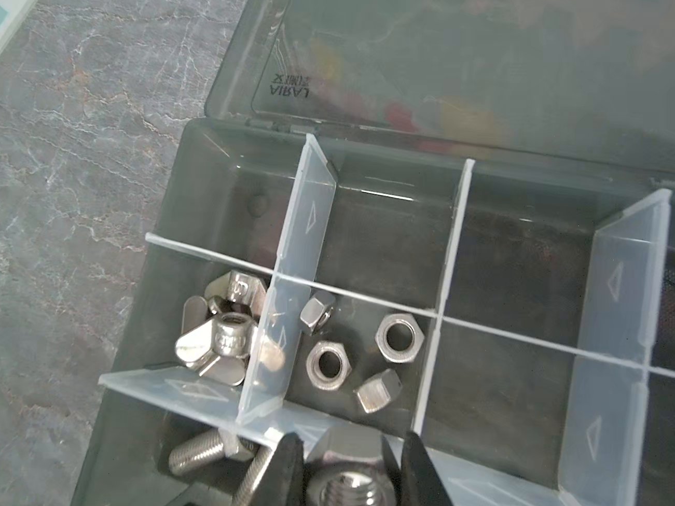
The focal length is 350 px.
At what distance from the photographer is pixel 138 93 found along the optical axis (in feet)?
0.881

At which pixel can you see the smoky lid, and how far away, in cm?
(563, 70), 19.7 cm

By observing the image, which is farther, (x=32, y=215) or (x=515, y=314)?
(x=32, y=215)

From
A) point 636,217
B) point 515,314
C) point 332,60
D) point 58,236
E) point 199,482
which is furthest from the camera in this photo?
point 58,236

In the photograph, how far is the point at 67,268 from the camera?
0.836ft

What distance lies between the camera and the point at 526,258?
0.604 feet

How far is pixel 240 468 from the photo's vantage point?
0.649ft

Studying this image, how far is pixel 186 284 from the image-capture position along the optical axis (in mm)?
211

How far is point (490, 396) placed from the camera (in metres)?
0.176

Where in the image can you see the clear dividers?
(310,215)

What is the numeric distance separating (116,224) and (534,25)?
0.297m

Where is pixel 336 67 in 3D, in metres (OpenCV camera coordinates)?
(0.000, -0.113, 0.228)

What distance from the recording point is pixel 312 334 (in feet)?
0.623

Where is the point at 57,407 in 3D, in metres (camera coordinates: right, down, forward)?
(-0.184, 0.096, 0.236)

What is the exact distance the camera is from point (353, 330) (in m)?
0.198

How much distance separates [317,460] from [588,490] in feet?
0.421

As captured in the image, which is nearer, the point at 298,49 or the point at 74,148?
the point at 298,49

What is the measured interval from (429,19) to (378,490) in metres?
0.244

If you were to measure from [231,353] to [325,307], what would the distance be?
0.053m
